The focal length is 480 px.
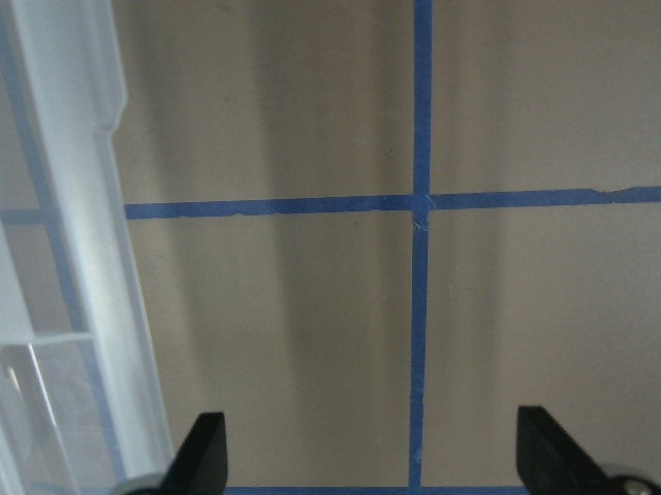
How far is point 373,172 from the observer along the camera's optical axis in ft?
0.956

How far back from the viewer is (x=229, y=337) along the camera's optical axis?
337mm

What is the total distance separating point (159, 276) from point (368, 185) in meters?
0.152

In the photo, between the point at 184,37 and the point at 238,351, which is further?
the point at 238,351

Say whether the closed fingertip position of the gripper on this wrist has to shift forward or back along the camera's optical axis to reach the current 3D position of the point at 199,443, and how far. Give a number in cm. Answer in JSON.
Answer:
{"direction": "back", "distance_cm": 3.5}

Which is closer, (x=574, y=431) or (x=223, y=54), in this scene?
(x=223, y=54)

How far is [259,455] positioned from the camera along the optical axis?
1.227 ft

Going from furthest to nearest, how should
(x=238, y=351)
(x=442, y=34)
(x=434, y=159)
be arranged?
(x=238, y=351), (x=434, y=159), (x=442, y=34)

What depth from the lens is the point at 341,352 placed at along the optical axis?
33.8 centimetres

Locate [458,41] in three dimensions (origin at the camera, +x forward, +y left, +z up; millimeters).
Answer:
(263, -69, 113)

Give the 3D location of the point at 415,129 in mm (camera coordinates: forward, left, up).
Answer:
(281, -49, 69)

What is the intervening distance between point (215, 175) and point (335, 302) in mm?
114

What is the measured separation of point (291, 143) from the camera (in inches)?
11.30

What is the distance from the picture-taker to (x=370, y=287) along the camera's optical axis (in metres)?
0.319

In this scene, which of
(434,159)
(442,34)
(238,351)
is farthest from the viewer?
(238,351)

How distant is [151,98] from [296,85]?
0.086 meters

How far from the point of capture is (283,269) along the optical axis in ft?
1.039

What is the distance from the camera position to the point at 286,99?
0.912 feet

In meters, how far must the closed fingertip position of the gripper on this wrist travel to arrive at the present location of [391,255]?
0.161

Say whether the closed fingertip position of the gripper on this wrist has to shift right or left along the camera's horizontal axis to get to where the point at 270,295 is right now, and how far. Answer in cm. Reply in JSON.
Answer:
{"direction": "left", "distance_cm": 5.4}

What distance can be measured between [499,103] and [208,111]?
0.168m

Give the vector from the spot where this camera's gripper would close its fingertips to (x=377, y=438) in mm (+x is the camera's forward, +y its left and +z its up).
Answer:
(204, -22, -87)

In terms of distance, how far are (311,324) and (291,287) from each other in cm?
3.1

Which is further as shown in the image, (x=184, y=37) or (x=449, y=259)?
(x=449, y=259)

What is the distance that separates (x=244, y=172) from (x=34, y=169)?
0.131 metres

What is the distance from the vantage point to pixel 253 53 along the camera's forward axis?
0.270 m

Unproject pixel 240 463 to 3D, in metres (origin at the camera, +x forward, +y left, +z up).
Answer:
(0.378, 0.073, -0.170)
